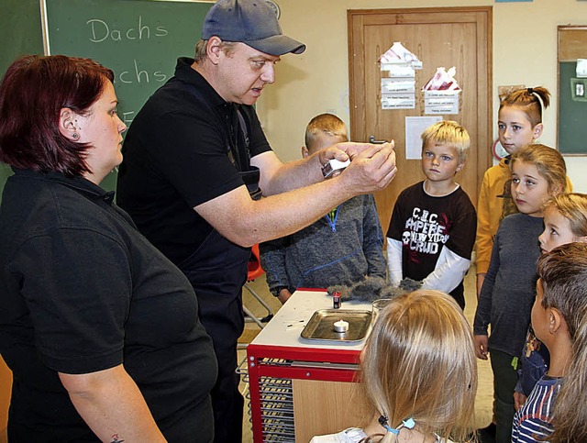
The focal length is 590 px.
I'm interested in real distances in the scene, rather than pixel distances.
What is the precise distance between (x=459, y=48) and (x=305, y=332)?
4157 millimetres

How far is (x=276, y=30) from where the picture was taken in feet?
5.32

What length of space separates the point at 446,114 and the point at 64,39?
3398mm

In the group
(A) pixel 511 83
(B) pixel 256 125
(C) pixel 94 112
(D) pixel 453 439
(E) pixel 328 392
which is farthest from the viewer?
(A) pixel 511 83

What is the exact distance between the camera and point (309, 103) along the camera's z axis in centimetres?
533

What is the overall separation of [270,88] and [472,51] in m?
1.80

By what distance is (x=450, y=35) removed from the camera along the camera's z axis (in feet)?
16.9

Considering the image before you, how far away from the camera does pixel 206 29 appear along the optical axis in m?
1.60

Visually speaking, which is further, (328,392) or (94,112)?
(328,392)

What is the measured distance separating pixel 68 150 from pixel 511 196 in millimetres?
1807

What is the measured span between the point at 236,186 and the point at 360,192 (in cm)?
33

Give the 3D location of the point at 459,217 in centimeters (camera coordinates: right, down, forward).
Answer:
(70, -2, 251)

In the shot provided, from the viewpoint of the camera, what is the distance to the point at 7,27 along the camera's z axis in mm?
2512

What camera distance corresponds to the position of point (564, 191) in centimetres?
222

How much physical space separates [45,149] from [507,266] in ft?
5.30

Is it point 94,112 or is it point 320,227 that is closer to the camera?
point 94,112

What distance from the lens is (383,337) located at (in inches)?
47.1

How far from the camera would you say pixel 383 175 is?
5.04ft

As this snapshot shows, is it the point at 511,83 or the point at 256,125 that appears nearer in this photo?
the point at 256,125

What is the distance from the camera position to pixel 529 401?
137 cm

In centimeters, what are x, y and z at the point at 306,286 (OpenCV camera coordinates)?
(5, 26, 240)

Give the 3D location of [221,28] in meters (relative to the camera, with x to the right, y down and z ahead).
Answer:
(-0.19, -0.51, 1.57)

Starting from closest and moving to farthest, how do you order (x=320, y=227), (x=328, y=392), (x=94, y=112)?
(x=94, y=112), (x=328, y=392), (x=320, y=227)
